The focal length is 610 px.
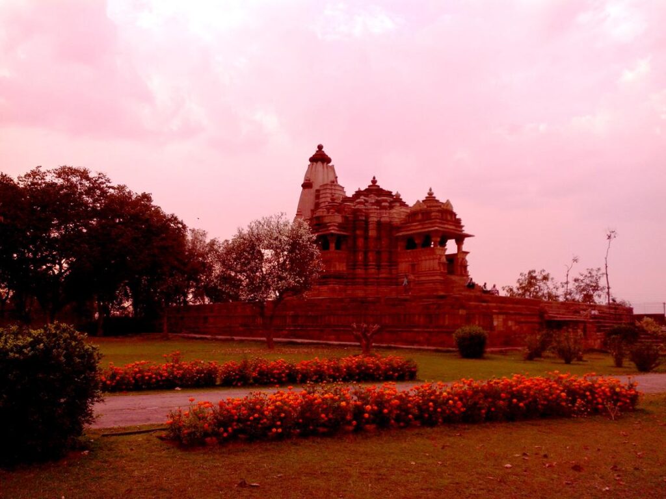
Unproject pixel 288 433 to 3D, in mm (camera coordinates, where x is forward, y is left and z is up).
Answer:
(7398, 538, -2225)

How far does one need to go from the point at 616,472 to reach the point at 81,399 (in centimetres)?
561

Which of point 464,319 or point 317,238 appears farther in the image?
point 317,238

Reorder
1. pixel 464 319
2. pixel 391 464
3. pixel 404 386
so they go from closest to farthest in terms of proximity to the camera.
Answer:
1. pixel 391 464
2. pixel 404 386
3. pixel 464 319

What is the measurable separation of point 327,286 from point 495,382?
26.1 m

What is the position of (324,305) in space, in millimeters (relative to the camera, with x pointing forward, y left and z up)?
(29547, 392, -2711)

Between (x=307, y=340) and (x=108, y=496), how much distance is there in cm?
2461

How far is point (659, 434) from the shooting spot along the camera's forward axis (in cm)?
833

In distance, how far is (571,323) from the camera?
2925cm

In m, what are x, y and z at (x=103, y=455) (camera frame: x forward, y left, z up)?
(6.43, 2.41, -2.16)

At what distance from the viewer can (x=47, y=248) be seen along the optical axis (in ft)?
107

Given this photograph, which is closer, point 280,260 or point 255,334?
point 280,260

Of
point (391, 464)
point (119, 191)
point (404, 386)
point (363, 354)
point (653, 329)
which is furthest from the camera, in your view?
point (119, 191)

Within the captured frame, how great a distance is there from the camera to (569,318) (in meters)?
28.4

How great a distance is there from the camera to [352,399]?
8180mm

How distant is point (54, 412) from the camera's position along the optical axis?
618 centimetres

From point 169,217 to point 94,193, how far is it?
5.26m

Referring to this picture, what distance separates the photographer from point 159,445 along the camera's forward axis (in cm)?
686

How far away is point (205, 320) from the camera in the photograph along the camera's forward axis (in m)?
36.8

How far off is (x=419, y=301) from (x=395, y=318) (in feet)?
4.61

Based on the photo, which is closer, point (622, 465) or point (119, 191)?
point (622, 465)

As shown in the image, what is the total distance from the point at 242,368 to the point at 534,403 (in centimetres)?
592

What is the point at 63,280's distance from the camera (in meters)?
35.8
